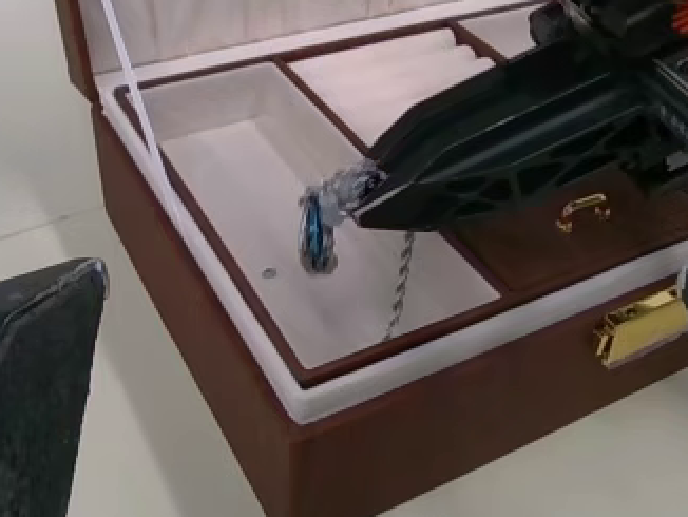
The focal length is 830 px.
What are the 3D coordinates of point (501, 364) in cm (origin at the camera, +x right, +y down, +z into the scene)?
(4.1, 2.7, 22.3)

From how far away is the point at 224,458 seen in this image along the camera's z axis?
0.830 feet

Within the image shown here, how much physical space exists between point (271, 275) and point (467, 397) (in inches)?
2.77

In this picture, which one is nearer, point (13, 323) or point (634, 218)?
point (13, 323)

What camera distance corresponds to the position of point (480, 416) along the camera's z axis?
0.767 ft

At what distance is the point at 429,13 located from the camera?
0.37 metres

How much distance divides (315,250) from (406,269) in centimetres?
4.0

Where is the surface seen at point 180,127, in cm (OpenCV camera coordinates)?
(-6.4, -5.1, 31.9)

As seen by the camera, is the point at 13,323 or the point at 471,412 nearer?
the point at 13,323

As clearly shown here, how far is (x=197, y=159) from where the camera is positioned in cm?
31.1

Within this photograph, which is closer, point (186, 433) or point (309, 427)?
point (309, 427)

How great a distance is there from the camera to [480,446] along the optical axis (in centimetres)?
24.4

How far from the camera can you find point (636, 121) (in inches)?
7.75

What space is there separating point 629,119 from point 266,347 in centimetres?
10.1

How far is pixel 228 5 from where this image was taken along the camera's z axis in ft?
1.08

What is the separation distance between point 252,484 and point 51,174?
0.19 m

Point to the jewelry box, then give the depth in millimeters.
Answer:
(490, 397), 230 millimeters

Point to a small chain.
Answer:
(328, 231)

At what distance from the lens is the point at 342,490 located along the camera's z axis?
0.22 m
